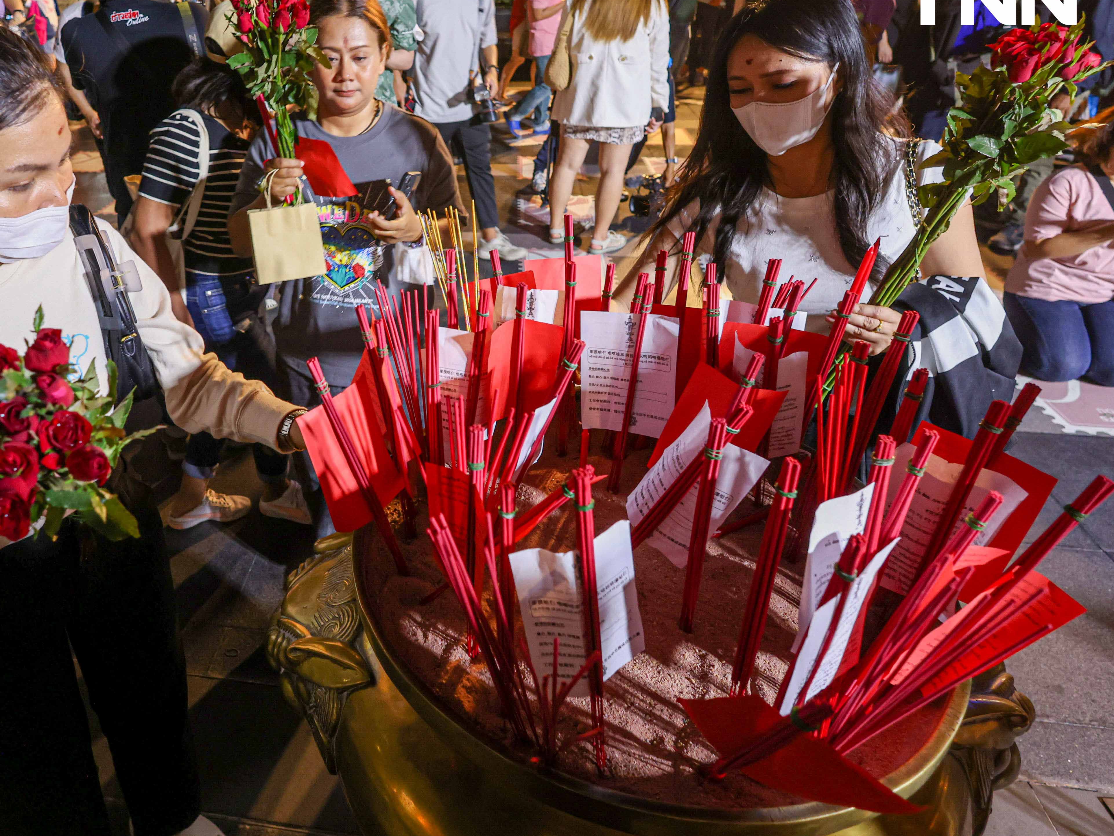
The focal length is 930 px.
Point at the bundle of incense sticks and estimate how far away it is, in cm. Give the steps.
Position in the image: (590, 606)
Edges: (581, 468), (601, 773)
Apparent size = sqrt((601 - 581)^2 + (773 - 468)^2) = 306 px
Real size ≈ 31.9 cm
Distance from the camera = focal length * real size / apparent size = 930 * 31.9 / 306 = 97.0 cm
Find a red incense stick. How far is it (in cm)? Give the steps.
Position in the image: (765, 577)
Edges: (736, 695), (793, 458)
Apparent size = sqrt((793 - 736)^2 + (695 - 458)^2) = 244 px
Real size ≈ 28.4 cm
Distance from the camera = focal length * real size / apparent size = 930 * 28.4 / 244 = 108.2 cm
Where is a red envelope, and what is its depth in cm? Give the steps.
Position in the image: (790, 760)
Edges: (677, 701), (914, 811)
Apparent size = sqrt((914 - 677)^2 + (811 - 701)^2) = 261 px
Real size ≈ 26.7 cm
Distance from the camera = focal length * real size / apparent size = 930 * 26.7 / 261 = 95.1 cm
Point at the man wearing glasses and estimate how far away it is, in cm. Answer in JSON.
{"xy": [460, 64], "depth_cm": 465.0}
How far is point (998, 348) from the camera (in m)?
1.843
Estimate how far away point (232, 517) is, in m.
2.984
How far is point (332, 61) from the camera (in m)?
2.211
